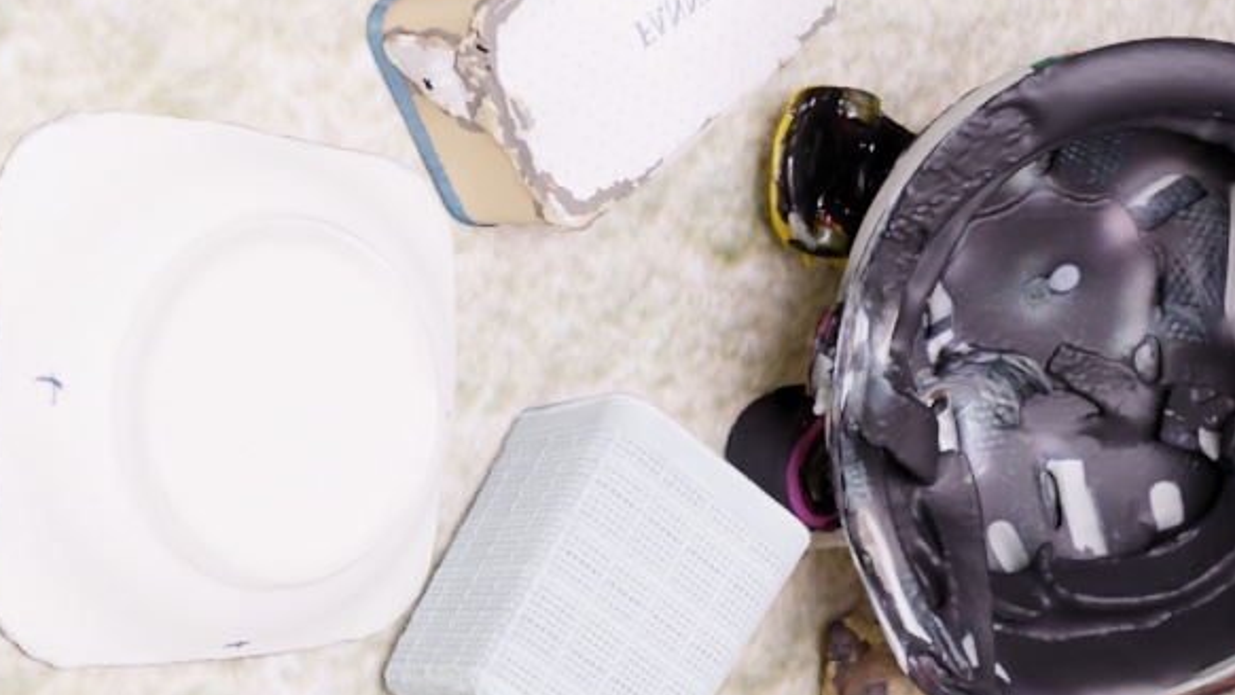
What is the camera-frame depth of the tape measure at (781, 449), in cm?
78.6
